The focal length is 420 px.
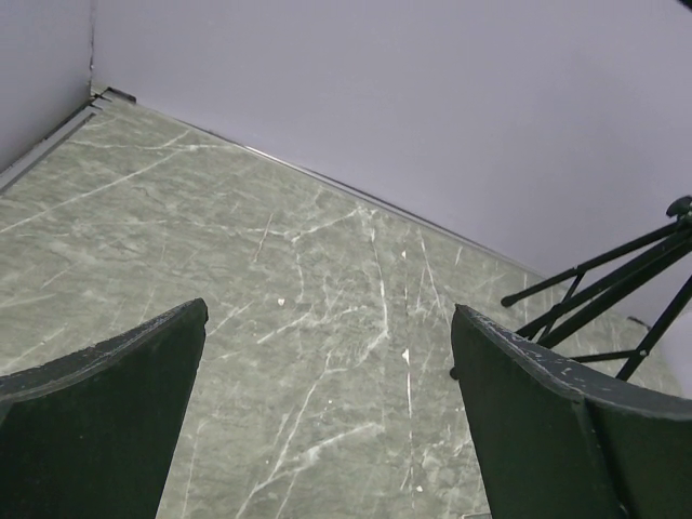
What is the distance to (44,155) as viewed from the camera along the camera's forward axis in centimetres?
51.7

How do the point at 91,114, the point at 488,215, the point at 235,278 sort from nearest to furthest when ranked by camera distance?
the point at 235,278 → the point at 91,114 → the point at 488,215

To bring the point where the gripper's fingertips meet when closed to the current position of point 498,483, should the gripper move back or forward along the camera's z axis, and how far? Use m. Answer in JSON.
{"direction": "back", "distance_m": 0.047}

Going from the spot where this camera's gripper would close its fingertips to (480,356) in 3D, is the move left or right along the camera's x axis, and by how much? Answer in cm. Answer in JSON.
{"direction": "right", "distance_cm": 4.4}

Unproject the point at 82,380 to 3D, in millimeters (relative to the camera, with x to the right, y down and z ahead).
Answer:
(-50, 23, 81)

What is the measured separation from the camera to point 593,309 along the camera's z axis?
0.523 metres

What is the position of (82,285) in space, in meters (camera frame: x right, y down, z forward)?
(-0.266, 0.024, 0.426)

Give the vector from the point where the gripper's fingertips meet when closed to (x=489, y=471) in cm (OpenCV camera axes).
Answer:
(4.4, 3.7, -4.0)

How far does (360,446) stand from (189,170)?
1.431 ft

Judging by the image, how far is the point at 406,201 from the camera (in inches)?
30.53

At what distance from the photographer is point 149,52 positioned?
623 mm

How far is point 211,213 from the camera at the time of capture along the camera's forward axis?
0.568 metres

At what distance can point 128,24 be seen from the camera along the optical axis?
0.598m

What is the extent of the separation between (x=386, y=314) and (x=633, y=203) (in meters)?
0.508

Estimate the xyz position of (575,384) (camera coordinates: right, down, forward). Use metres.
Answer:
(0.043, 0.023, 0.078)

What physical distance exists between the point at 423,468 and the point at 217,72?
1.999 ft

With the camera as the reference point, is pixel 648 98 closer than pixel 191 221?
No

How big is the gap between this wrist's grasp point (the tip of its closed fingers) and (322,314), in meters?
0.391

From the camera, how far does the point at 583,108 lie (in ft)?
2.094

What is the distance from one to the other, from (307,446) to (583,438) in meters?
0.390

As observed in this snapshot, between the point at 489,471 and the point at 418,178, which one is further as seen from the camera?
the point at 418,178

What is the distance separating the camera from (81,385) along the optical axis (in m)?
0.080

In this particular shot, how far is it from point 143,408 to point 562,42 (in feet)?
2.235

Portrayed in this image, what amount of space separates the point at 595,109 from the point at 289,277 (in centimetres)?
52.6

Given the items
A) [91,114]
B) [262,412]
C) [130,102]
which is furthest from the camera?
[130,102]

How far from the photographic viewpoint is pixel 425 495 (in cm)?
43.6

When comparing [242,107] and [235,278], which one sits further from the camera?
[242,107]
